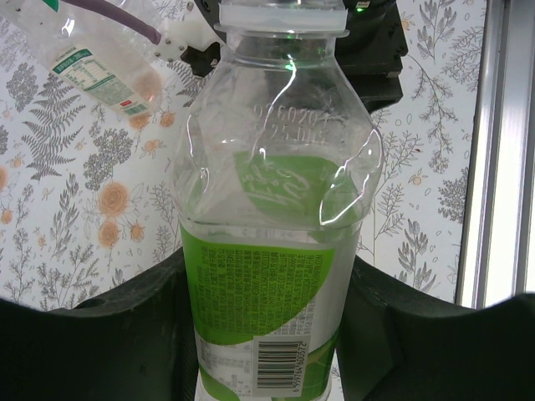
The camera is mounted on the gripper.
Query: Would a ruler show the green label seen at 247,288 as wider than 2 centimetres?
Result: yes
Query: The white label seen at 78,67 to the green label seen at 247,288, how far? Roughly is fine. Don't use digits.
Result: thirty-one centimetres
Query: In this picture, how far from the camera is the green label seen at 247,288? Roughly is fine. Don't use digits.
Result: nine centimetres
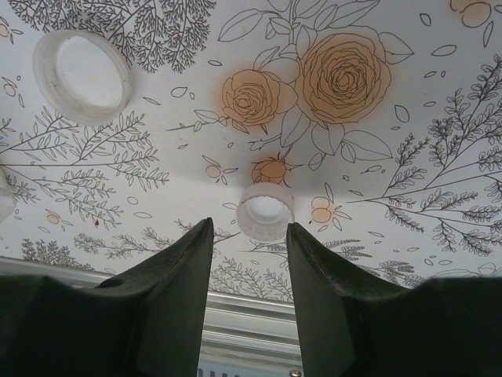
Query: Would a ruler show the small pale bottle cap seen at 265,210 as wider than 6.8 centimetres?
Result: no
Query: In this picture, how far from the camera is the small pale bottle cap seen at 265,210? Roughly is fine. Don't use digits.
Result: sixteen centimetres
